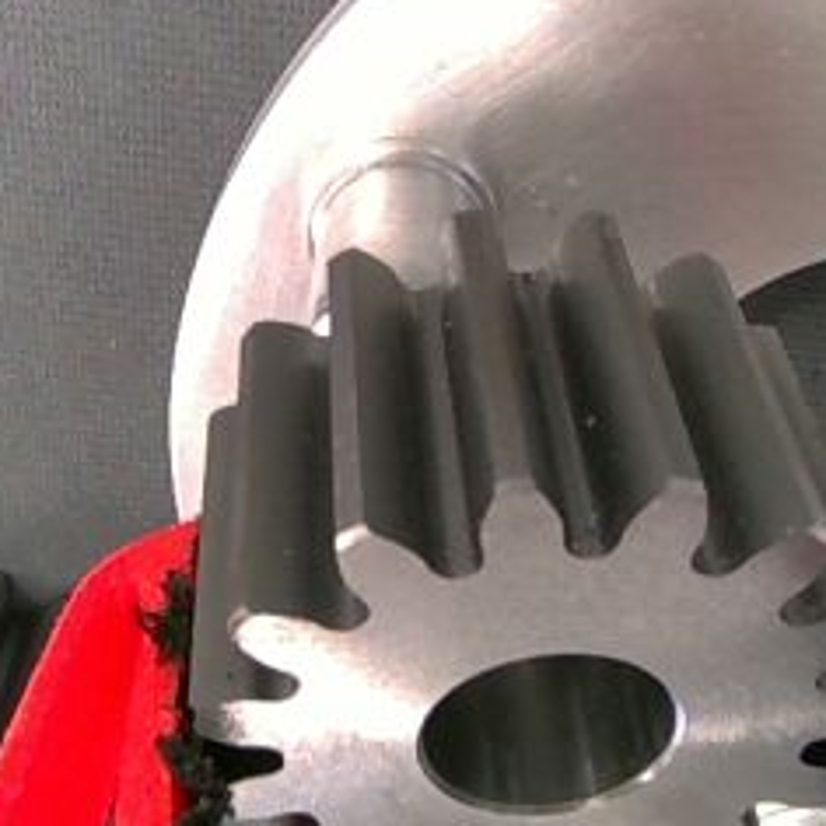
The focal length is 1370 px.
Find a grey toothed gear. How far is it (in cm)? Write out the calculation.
Position in the image: (544, 607)
Opposite edges: (193, 695), (820, 454)
Size in the image = √((820 - 193)² + (695 - 454)²) = 672 px
True size ≈ 3.7 cm
Distance = focal length · true size / size in the image = 1370 · 3.7 / 672 = 7.5 cm
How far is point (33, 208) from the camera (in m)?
0.126
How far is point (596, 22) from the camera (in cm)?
10.8
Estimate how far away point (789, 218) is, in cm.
11.5
